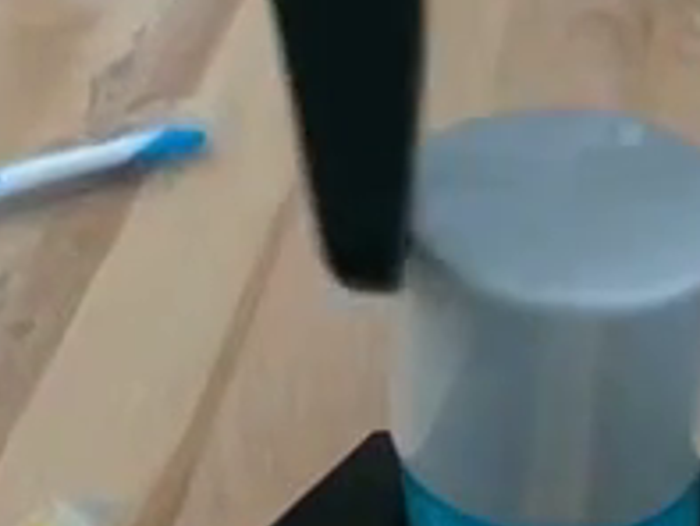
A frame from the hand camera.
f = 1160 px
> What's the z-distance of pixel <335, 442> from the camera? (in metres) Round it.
Approximately 0.27 meters.
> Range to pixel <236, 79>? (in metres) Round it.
Approximately 0.37 meters.
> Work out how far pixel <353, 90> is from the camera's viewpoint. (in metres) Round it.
Approximately 0.06 meters.
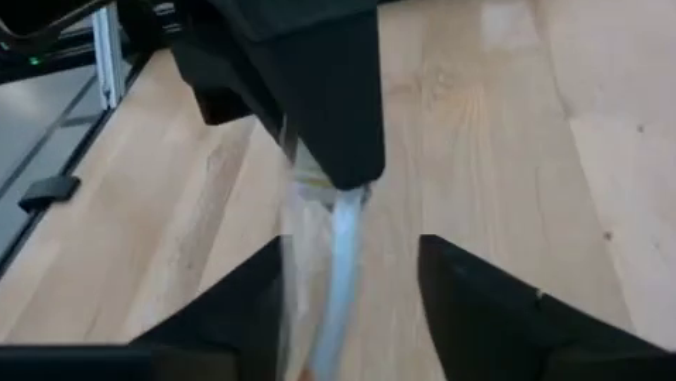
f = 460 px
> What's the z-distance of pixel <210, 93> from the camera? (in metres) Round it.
Approximately 0.17 meters.
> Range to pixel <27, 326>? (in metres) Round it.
Approximately 0.30 meters.
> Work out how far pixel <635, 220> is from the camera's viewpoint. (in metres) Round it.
Approximately 0.25 meters.
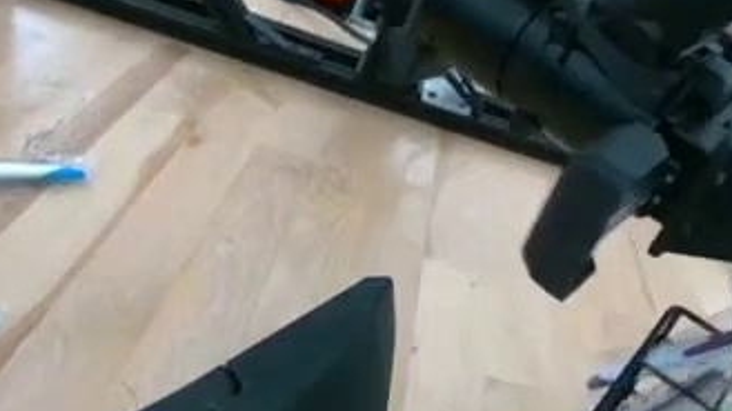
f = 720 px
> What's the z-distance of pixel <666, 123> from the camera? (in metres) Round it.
Approximately 0.24 meters.
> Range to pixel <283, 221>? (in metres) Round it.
Approximately 0.51 meters.
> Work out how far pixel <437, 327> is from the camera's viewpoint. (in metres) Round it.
Approximately 0.46 meters.
